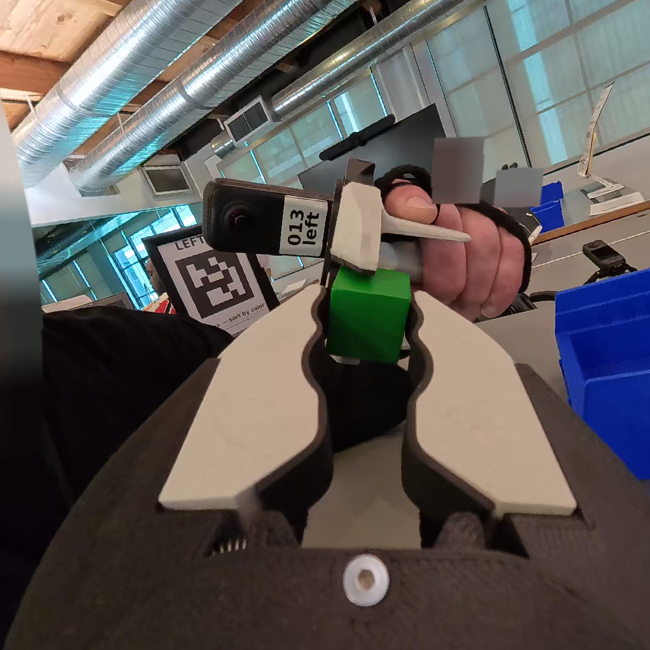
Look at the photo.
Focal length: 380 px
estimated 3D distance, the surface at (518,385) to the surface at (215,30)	471 cm.
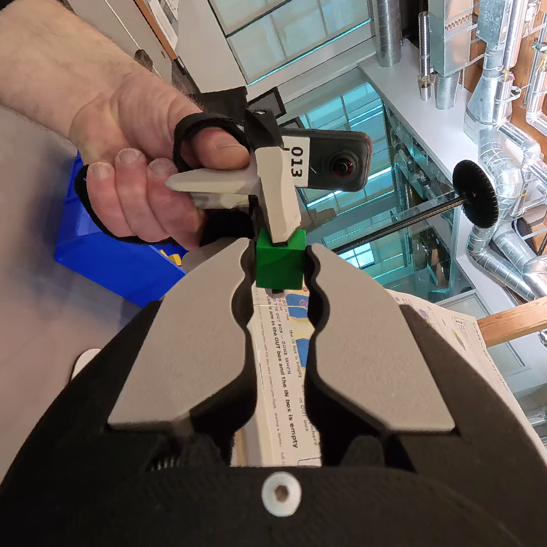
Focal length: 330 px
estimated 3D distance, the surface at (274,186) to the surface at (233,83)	559 cm.
